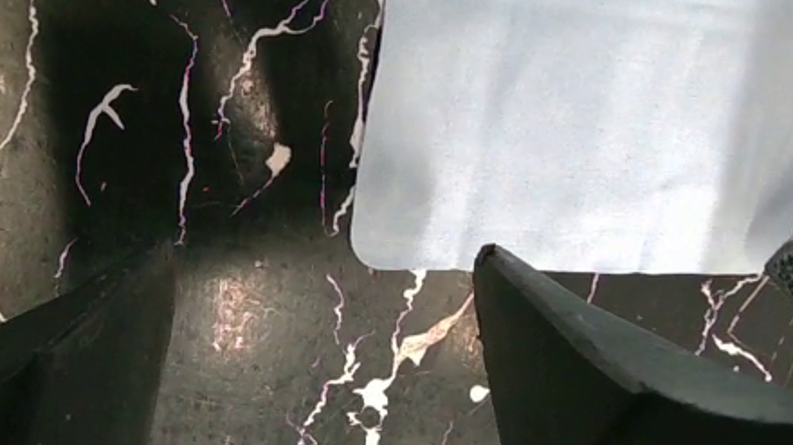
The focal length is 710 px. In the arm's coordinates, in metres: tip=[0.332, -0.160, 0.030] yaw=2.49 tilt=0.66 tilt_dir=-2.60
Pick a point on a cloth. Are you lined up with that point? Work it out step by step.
Cloth: pixel (604, 101)
Going straight down, the gripper lands at: (301, 230)
Offset right in the image ≈ 0.079 m
Offset up in the image ≈ 0.029 m
Image right, in the arm's axes = (cos(yaw), sin(yaw)) = (cos(2.49), sin(2.49)) = (-0.795, 0.606)
Image up, in the arm's axes = (-sin(yaw), cos(yaw)) = (-0.606, -0.795)
Move = offset right × image right + offset up × image up = 0.079 × (-0.795, 0.606) + 0.029 × (-0.606, -0.795) = (-0.080, 0.025) m
Target = tip + move = (0.332, -0.160) + (-0.080, 0.025) = (0.252, -0.135) m
Length of the move = √((-0.080)² + 0.025²) = 0.084 m
Lined up (within 0.02 m)? 0.084 ≥ 0.02, so no
